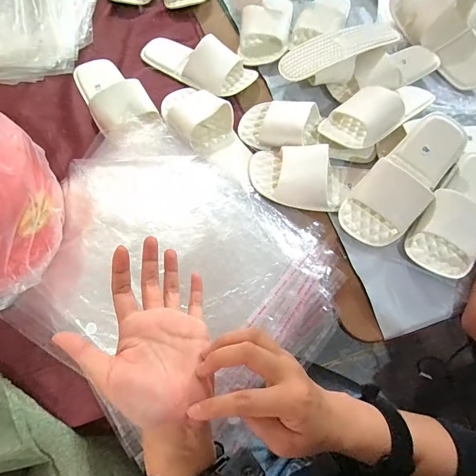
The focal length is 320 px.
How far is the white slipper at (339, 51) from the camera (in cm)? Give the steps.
Opposite edges: (279, 73), (391, 26)
Real size across the view ≈ 22.2 cm
Apparent size = √((391 - 279)² + (73 - 26)²) = 121 px
Depth = focal length × real size / apparent size = 320 × 22.2 / 121 = 58.7 cm
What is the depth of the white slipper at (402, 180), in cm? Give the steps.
Opposite edges: (456, 122), (354, 238)
Real size across the view ≈ 23.5 cm
Apparent size = √((456 - 354)² + (238 - 122)²) = 154 px
Depth = focal length × real size / apparent size = 320 × 23.5 / 154 = 48.8 cm
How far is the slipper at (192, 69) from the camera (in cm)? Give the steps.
Opposite edges: (153, 39), (247, 87)
Real size across the view ≈ 19.9 cm
Apparent size = √((247 - 153)² + (87 - 39)²) = 106 px
Depth = focal length × real size / apparent size = 320 × 19.9 / 106 = 60.1 cm
